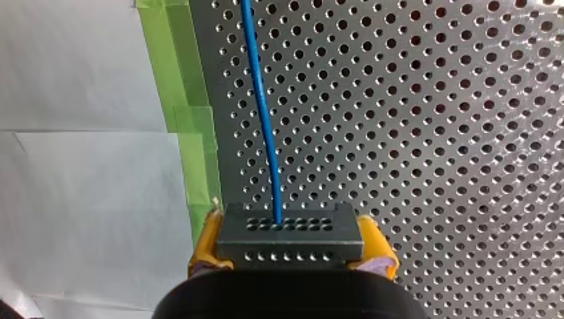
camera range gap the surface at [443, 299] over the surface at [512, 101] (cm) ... 8
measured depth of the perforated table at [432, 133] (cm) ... 37
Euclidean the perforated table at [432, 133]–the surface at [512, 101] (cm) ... 7
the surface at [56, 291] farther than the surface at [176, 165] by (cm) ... 14
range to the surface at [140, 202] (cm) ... 46
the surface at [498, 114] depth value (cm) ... 35
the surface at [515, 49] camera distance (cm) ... 33
